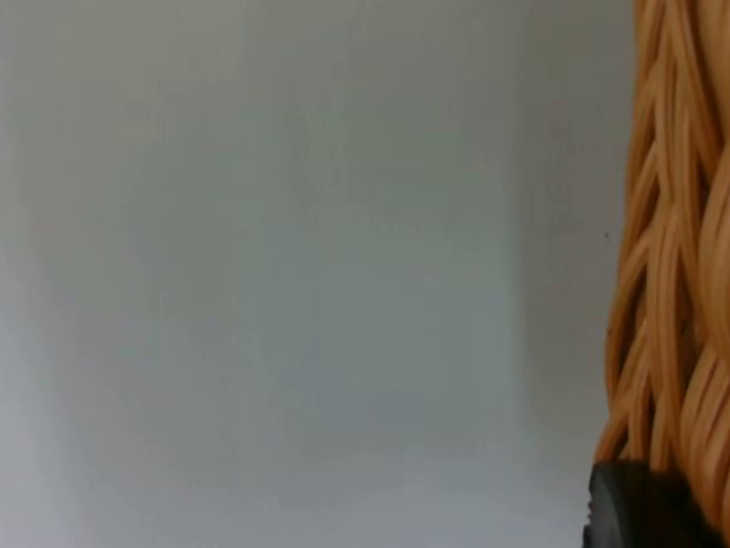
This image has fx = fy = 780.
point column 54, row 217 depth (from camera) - 0.222 m
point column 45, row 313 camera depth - 0.225 m
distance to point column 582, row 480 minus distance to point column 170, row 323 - 0.058 m
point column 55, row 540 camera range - 0.235 m
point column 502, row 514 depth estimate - 0.285 m
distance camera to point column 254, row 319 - 0.245 m
